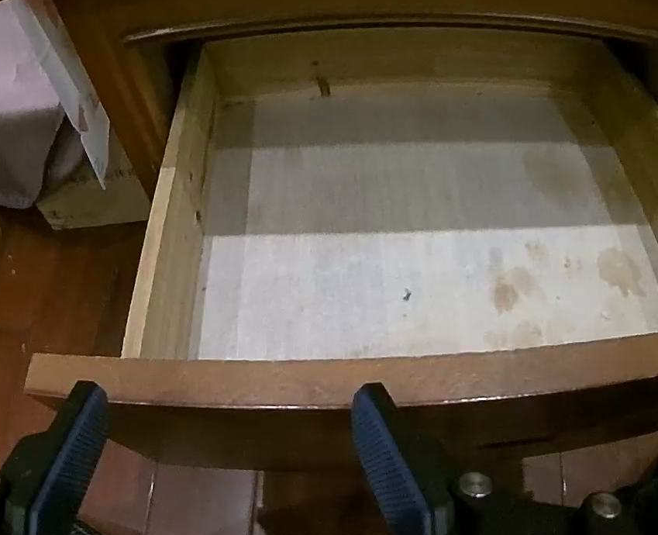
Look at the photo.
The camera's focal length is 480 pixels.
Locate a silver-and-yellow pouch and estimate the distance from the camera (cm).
I don't see a silver-and-yellow pouch.
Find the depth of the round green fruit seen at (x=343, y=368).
I can't spot any round green fruit.
